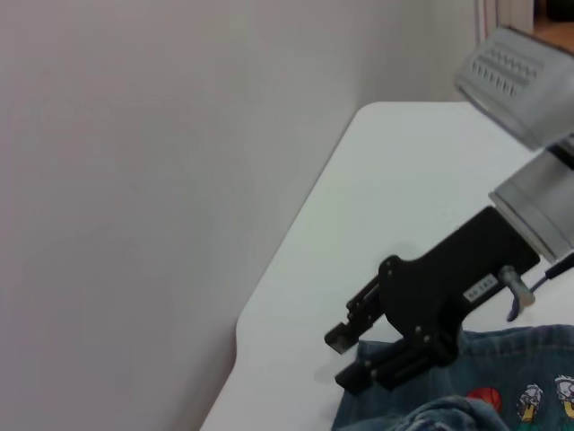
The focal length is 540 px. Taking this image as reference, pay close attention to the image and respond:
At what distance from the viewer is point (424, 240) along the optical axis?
1.806 ft

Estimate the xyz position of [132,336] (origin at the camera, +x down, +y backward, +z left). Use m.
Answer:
(0.092, -0.428, 0.116)

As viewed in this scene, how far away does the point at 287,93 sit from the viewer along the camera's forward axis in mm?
571

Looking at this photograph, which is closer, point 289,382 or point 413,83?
point 289,382

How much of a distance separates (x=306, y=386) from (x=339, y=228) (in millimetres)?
185

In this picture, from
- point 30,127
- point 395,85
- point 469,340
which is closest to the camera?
point 30,127

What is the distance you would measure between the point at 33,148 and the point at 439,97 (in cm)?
81.9

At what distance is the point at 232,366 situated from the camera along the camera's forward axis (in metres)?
0.552

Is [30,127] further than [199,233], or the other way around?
[199,233]

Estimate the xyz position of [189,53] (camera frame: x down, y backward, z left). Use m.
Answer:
(-0.132, -0.439, 0.073)

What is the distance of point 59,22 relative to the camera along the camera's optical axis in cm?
33.8

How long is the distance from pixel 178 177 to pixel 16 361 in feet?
0.587

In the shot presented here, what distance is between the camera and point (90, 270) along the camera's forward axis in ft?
1.257

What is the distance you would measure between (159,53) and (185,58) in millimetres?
29

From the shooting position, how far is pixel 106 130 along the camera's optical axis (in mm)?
379

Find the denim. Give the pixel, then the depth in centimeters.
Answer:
(502, 385), 42.3 centimeters

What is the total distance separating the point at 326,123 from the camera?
2.146ft

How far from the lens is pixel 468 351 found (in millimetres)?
452
